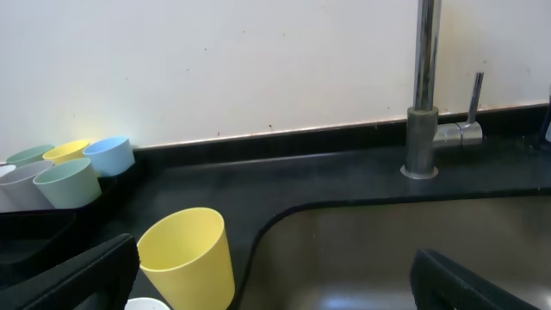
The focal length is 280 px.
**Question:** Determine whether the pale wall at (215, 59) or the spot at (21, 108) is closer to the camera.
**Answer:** The pale wall at (215, 59).

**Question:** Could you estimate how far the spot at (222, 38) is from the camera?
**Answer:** ~45.6cm.

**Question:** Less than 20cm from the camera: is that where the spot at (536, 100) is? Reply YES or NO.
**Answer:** NO.

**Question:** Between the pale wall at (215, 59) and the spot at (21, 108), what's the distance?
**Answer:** ~41.9cm.

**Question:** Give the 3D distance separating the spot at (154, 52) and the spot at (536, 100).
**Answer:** ~62.7cm.

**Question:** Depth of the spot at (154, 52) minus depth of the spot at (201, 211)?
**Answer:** ~20.7cm.

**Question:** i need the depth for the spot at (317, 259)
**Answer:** ~40.0cm.

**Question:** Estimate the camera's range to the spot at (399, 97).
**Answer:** ~46.0cm.

